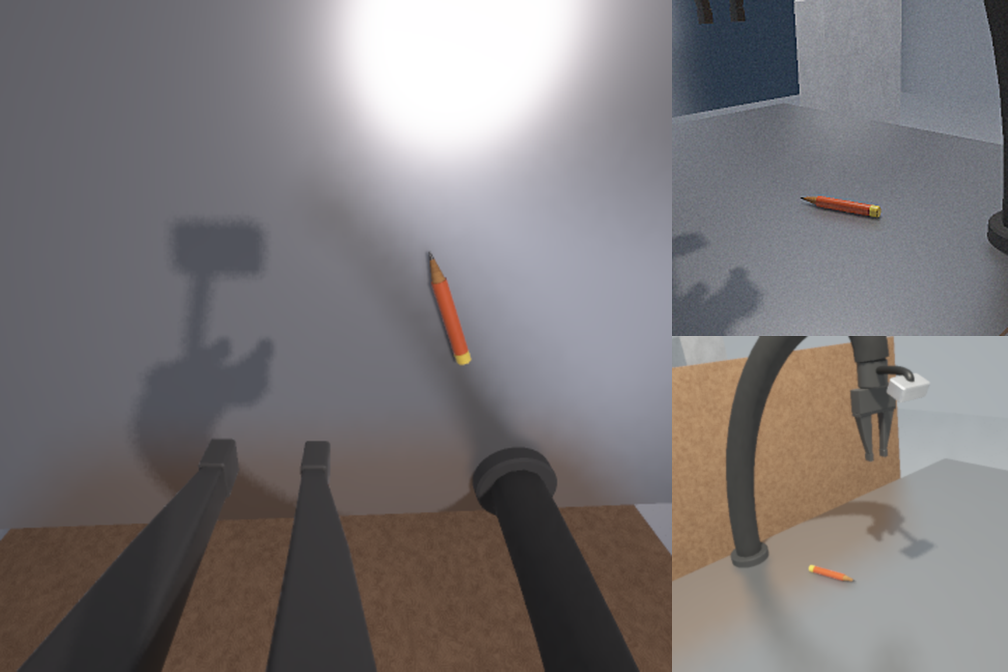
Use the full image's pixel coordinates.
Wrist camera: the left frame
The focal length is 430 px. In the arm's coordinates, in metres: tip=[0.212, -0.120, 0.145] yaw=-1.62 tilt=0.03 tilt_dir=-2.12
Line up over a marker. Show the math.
Marker: at (448, 312)
Where the gripper would land: (317, 271)
Gap right in the image ≈ 0.120 m
Gap up in the image ≈ -0.032 m
Image right, in the arm's axes = (cos(yaw), sin(yaw)) = (cos(-1.62), sin(-1.62)) = (-0.049, -0.999)
Image up, in the arm's axes = (-sin(yaw), cos(yaw)) = (0.999, -0.049)
Move = gap right × image right + gap up × image up = 0.120 × (-0.049, -0.999) + (-0.032) × (0.999, -0.049) = (-0.038, -0.118) m
Target = tip + move = (0.212, -0.120) + (-0.038, -0.118) = (0.174, -0.238) m
Distance to move = √((-0.038)² + (-0.118)²) = 0.124 m
Lined up before moving (within 0.02 m)? 0.124 ≥ 0.02, so no
